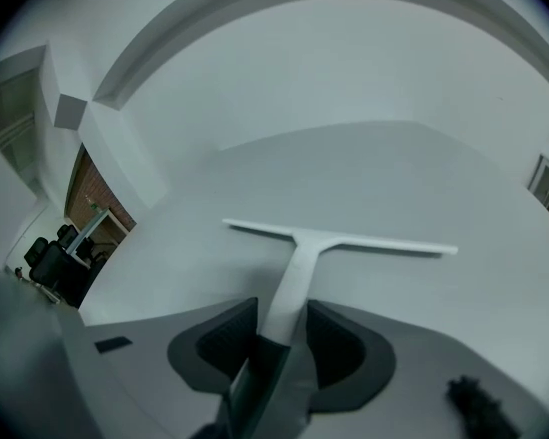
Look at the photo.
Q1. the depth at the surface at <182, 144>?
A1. 75.9 cm

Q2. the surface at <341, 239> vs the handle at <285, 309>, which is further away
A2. the surface at <341, 239>

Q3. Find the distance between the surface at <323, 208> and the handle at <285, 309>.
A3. 13.7 cm

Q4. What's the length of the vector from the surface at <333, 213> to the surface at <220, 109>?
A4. 75.1 cm

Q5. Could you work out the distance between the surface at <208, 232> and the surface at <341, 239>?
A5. 19.2 cm

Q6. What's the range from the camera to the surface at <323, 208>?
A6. 19.5 cm

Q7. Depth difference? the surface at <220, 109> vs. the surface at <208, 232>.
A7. 38.7 cm

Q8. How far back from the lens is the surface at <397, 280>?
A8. 10.1 cm

